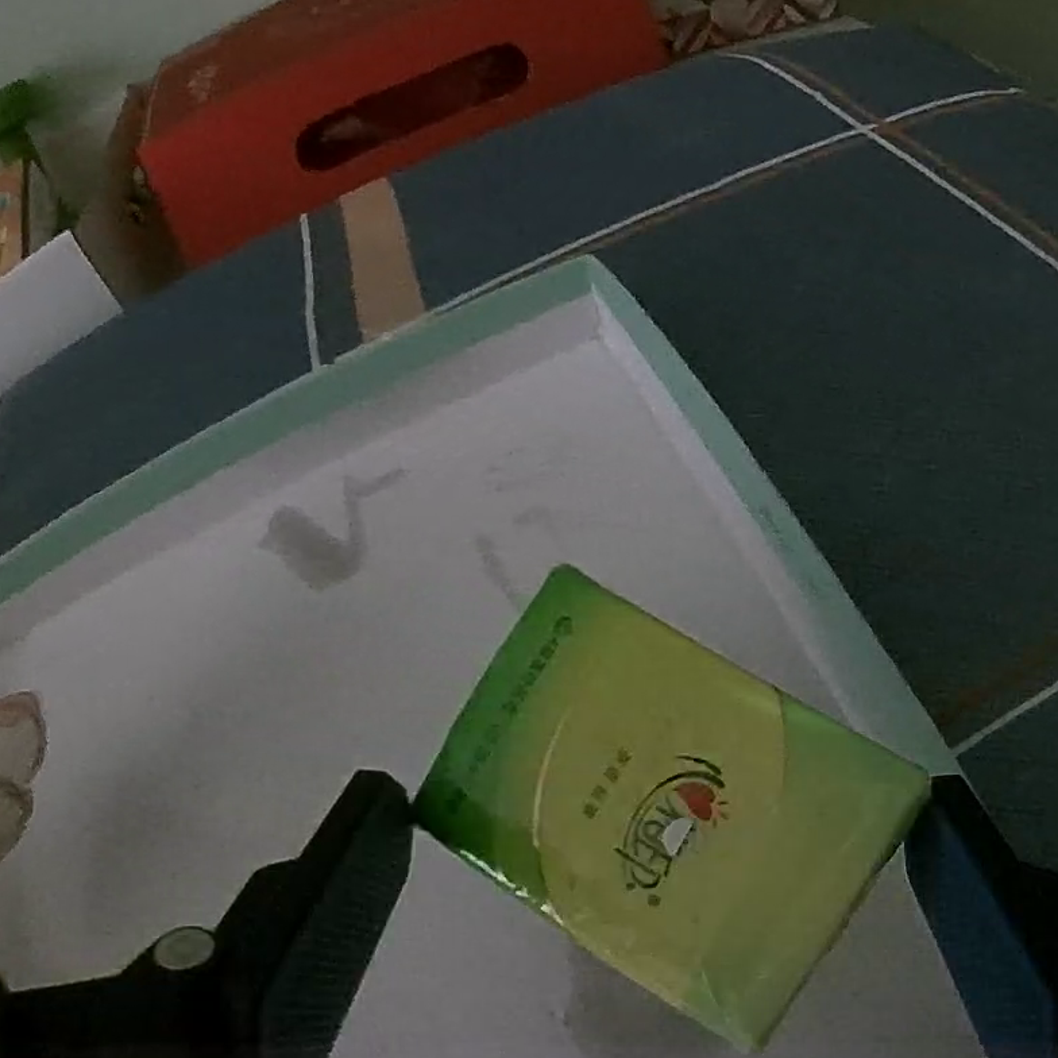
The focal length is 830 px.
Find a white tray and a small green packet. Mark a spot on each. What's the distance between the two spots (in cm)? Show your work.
White tray: pixel (278, 610), depth ≈ 22.0 cm
Small green packet: pixel (698, 823), depth ≈ 10.6 cm
Offset across the image ≈ 11.3 cm
Depth offset = 22.0 − 10.6 = 11.4 cm
Total distance = √(offset across the image² + depth offset²) = √(11.3² + 11.4²) = 16.1 cm
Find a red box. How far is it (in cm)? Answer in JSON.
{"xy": [435, 43], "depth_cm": 41.7}
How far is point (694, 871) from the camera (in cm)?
10.4
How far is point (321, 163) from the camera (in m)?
0.429
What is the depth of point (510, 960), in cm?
16.1
